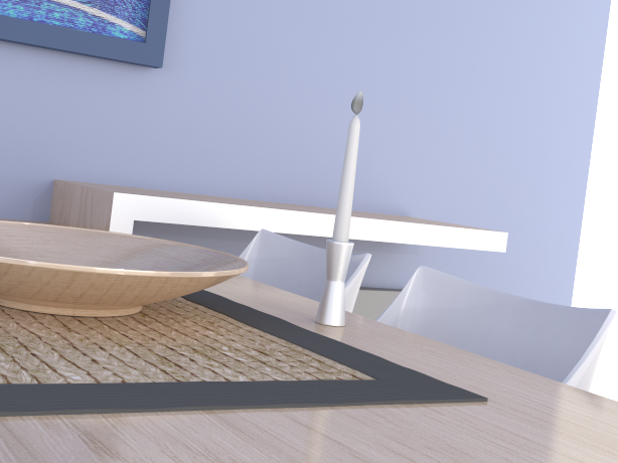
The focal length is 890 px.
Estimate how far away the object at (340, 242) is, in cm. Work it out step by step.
Edges: (356, 93), (333, 325)
Physical size ≈ 34.5 cm
Size in the image = √((356 - 333)² + (325 - 93)²) = 233 px
Depth = focal length · physical size / size in the image = 890 · 34.5 / 233 = 131.8 cm
